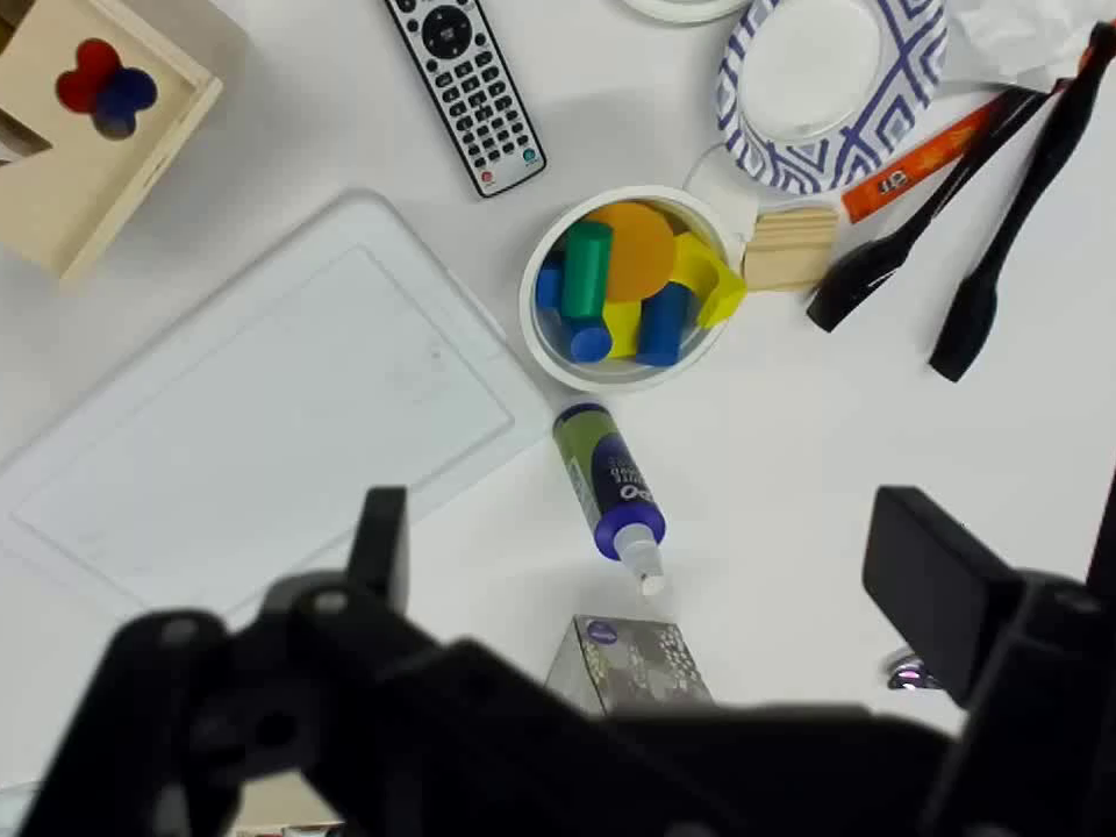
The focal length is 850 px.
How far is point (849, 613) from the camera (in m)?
0.853
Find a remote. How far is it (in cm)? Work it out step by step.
Location: (507, 143)
Endpoints: (434, 101), (506, 66)
Apparent size = √((506 - 434)² + (101 - 66)²) = 80 px
Real size ≈ 5.0 cm
Distance = focal length × real size / apparent size = 850 × 5.0 / 80 = 53.1 cm
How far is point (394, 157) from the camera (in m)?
0.568
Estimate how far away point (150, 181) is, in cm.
41.7
